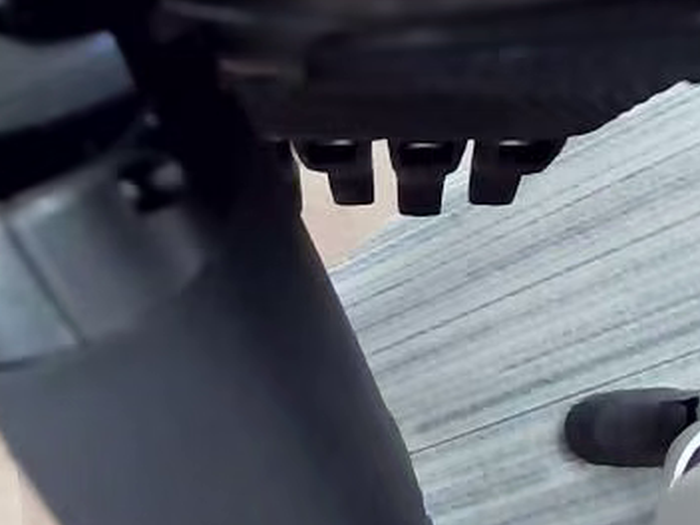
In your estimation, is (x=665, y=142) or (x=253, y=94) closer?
(x=253, y=94)

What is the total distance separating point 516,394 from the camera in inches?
23.32

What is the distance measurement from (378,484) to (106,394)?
1.45 inches

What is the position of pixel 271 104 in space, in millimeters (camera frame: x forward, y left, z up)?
(65, 8, 17)

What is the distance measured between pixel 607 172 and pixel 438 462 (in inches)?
13.53

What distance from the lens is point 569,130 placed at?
0.075 meters

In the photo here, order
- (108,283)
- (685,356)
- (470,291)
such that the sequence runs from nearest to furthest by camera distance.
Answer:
(108,283) → (685,356) → (470,291)

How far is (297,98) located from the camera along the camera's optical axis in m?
0.064

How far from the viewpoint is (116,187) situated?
5.3 cm

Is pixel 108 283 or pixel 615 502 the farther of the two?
pixel 615 502

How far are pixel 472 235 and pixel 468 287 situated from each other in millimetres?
57

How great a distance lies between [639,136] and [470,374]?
0.967 feet

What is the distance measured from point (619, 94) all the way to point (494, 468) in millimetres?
578

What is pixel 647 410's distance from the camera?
1.666 ft

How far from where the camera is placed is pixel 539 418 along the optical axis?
577mm

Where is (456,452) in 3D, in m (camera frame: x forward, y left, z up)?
(0.606, -0.110, -0.195)

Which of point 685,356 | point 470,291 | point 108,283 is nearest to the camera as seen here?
point 108,283

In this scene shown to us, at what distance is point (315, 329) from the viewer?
0.228 ft

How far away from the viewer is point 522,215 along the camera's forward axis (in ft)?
2.063

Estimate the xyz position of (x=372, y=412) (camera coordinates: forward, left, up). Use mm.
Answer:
(78, -3, -20)

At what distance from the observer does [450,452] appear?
1.995 feet

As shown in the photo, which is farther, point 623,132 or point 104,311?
point 623,132
